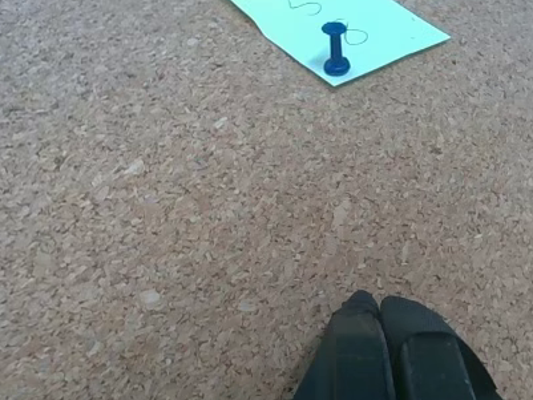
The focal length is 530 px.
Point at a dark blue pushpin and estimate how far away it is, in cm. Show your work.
Pixel: (334, 53)
Opposite edges: (335, 21), (337, 76)
Size in the image = √((337 - 335)² + (76 - 21)²) = 55 px
Physical size ≈ 1.4 cm
Depth = focal length × physical size / size in the image = 530 × 1.4 / 55 = 13.5 cm
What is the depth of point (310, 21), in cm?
16.4
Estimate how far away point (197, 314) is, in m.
0.102
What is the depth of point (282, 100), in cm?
14.1
